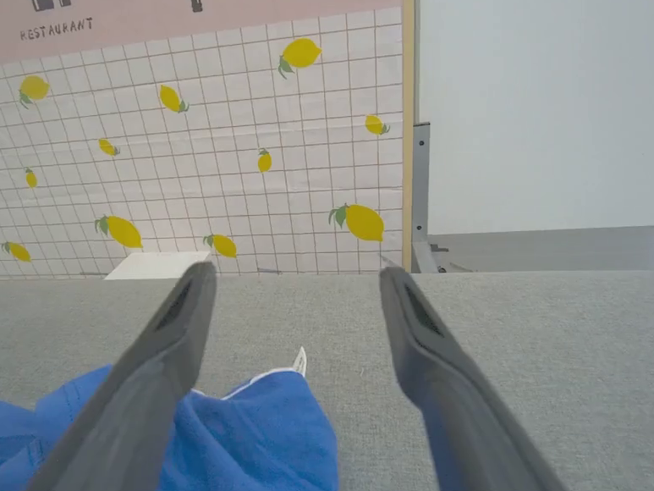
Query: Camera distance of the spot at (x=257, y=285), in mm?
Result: ~431 mm
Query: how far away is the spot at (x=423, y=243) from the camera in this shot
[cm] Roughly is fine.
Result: ~109 cm
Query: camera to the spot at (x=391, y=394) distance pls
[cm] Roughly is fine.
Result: ~28 cm
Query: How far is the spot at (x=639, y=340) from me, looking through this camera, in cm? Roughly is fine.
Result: ~32 cm
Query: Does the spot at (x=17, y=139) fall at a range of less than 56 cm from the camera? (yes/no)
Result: No
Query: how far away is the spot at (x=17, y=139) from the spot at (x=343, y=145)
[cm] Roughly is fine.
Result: ~76 cm
